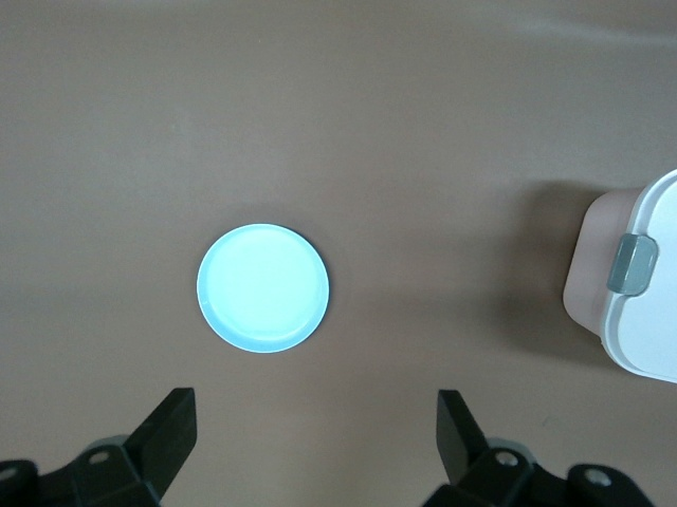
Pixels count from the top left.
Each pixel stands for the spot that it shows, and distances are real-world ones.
**Question:** Find the distance between the spot at pixel [405, 154] and the spot at pixel [18, 174]. Tell me briefly.
**Answer:** Somewhere around 545 millimeters.

**Question:** Which one is farther, camera-wise: the spot at pixel [30, 490] or the spot at pixel [18, 174]? Answer in a sentence.
**Answer:** My answer is the spot at pixel [18, 174].

**Question:** For the log: distance between the spot at pixel [635, 405] and the spot at pixel [240, 179]? Tell me briefly.
**Answer:** 678 millimeters

**Question:** How far off is the spot at pixel [635, 405] from whoever took this picture? Tell me briefly.
**Answer:** Estimated at 618 millimeters.

**Question:** Range to the spot at pixel [447, 213]? Tell me briefly.
**Answer:** Roughly 580 millimeters from the viewpoint.

**Question:** How far does the camera sit from the spot at pixel [337, 357]? Tell me briefly.
**Answer:** 609 millimeters from the camera.

